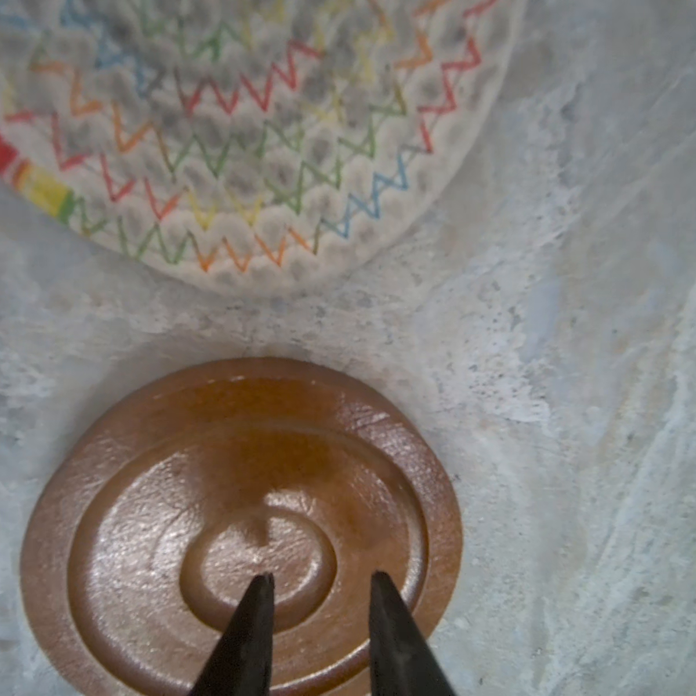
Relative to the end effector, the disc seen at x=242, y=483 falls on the left.
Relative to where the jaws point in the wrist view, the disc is 0.023 m up.
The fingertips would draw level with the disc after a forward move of 0.010 m.
